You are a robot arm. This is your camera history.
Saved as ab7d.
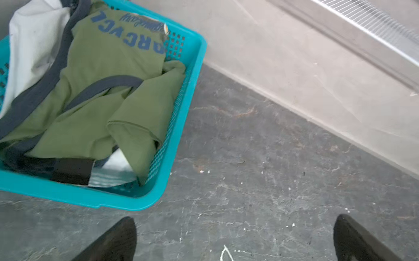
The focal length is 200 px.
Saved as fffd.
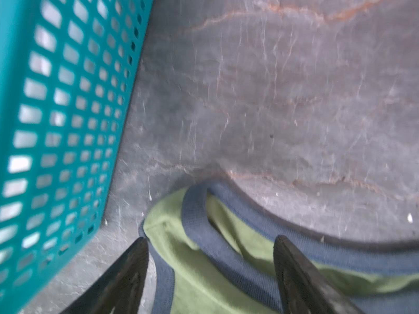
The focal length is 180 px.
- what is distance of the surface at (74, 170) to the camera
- 4.7 inches
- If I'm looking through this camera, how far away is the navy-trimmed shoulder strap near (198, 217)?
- 5.3 inches
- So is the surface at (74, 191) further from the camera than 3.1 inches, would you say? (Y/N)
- Y
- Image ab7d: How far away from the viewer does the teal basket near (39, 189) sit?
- 9.4 inches
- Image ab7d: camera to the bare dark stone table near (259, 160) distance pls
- 17.9 inches
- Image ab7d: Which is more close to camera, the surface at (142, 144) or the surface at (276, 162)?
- The surface at (142, 144)
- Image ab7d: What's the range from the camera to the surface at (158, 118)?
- 13.0 inches
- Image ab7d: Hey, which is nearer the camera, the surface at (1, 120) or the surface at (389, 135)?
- The surface at (1, 120)
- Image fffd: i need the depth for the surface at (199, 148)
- 6.0 inches
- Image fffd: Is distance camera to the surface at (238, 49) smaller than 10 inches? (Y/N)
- Y
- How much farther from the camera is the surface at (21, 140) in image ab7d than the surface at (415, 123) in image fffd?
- 7.4 inches
